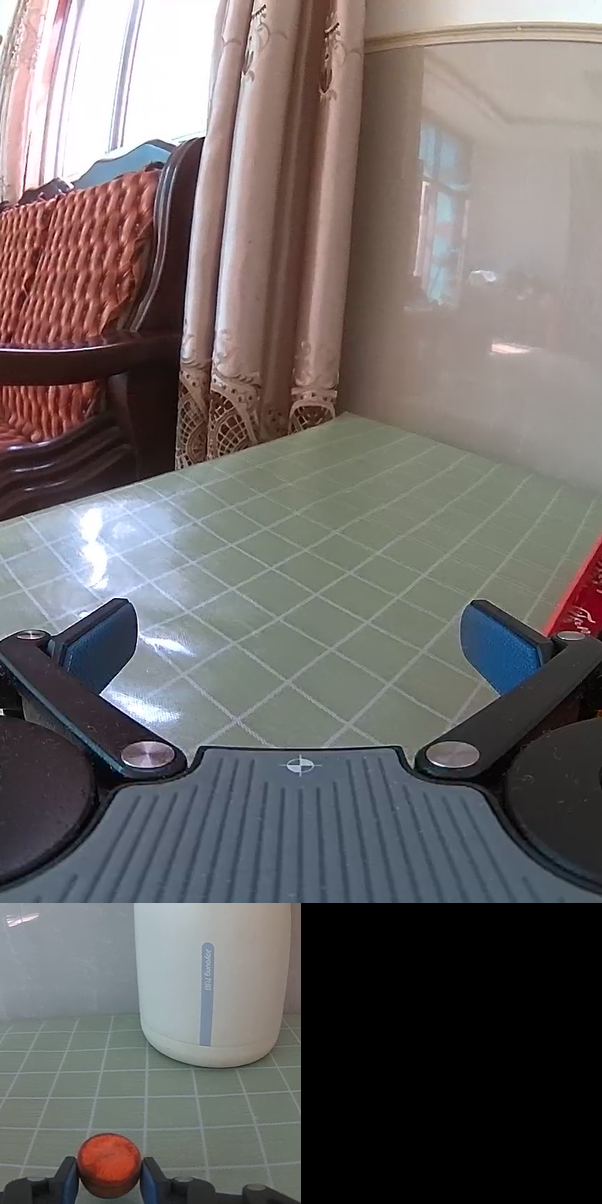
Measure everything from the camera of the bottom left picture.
Q: Need depth of pixel (13, 903) from the camera. No need to be exact.
A: From where the picture was taken, pixel (13, 903) is about 12 inches away.
Q: In the actual world, the green checked tablecloth at (251, 1132) is how far from pixel (257, 911)? No need to be exact.
A: Going straight from the green checked tablecloth at (251, 1132) to pixel (257, 911) covers 6 inches.
Q: Say whether the small round orange-red fruit at (109, 1165) sits closer to the lens than the green checked tablecloth at (251, 1132) does. (Y/N)
A: Y.
Q: is pixel (299, 942) more distant from the lens than pixel (257, 911)
(Y/N)
A: Y.
Q: Estimate, in the real 3D scene, the distance from the small round orange-red fruit at (109, 1165) to the tall white thermos jug at (211, 930). No need to be exact.
A: Measured point to point, the small round orange-red fruit at (109, 1165) and the tall white thermos jug at (211, 930) are 6 inches apart.
